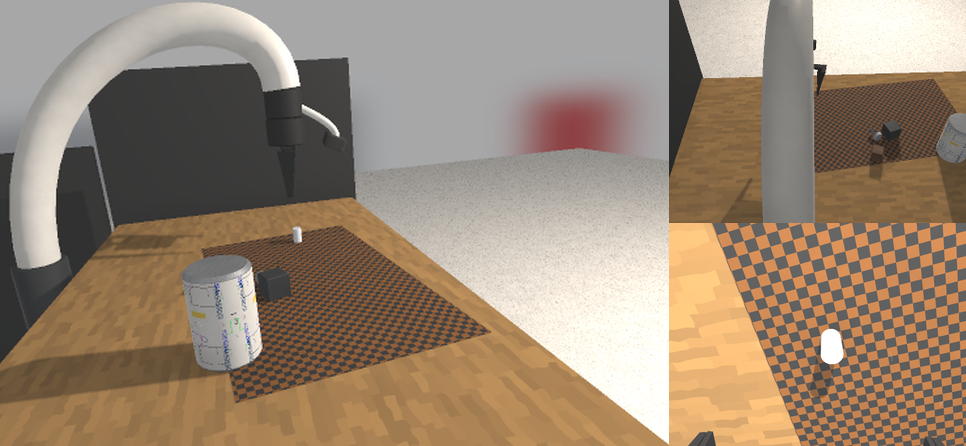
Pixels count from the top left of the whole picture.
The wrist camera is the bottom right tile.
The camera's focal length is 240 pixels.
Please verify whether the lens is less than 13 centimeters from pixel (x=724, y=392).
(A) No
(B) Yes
(A)
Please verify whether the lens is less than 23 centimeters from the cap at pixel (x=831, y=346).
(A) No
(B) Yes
(B)
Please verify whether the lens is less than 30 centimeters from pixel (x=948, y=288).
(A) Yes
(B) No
(A)
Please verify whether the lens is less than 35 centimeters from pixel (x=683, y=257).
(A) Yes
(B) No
(A)
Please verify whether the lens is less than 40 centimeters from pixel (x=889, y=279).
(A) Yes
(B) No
(A)
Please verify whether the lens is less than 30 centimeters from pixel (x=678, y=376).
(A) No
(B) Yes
(B)
